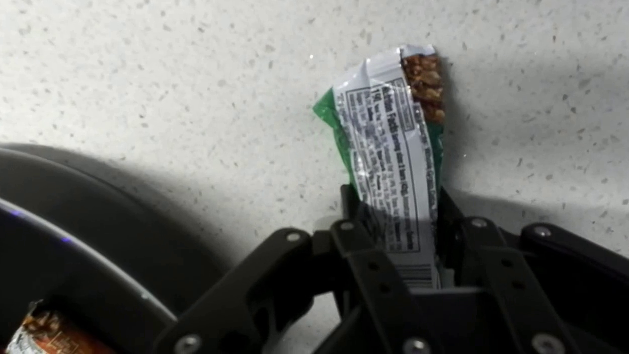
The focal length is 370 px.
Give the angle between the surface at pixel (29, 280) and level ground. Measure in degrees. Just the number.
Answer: 1
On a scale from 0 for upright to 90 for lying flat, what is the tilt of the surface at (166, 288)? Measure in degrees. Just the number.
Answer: 14
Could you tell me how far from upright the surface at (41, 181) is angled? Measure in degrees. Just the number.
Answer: 4
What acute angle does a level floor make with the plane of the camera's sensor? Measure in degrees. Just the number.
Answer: 26
